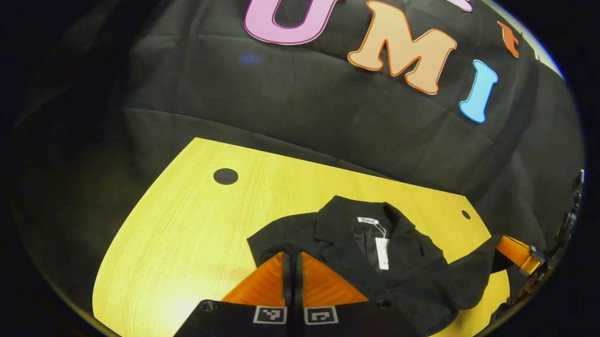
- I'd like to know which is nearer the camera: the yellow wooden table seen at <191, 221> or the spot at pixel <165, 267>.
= spot at pixel <165, 267>
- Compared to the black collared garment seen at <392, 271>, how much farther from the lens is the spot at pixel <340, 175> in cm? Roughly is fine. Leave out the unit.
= 24
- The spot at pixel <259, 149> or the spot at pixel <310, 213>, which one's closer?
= spot at pixel <310, 213>
